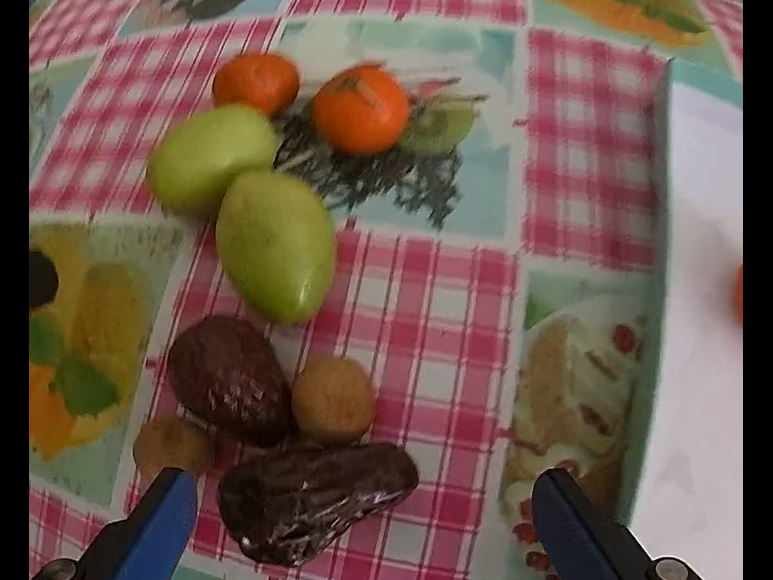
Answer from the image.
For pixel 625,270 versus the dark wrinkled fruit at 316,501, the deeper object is pixel 625,270.
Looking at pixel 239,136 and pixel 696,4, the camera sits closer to pixel 239,136.
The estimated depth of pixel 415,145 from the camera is 0.19m.
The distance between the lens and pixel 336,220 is 0.18m.
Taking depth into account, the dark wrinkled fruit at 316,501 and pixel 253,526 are 0.02m apart.
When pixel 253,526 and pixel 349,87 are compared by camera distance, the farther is pixel 349,87.
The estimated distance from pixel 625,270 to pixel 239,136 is 0.15m.
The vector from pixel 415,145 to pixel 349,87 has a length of 0.04m.
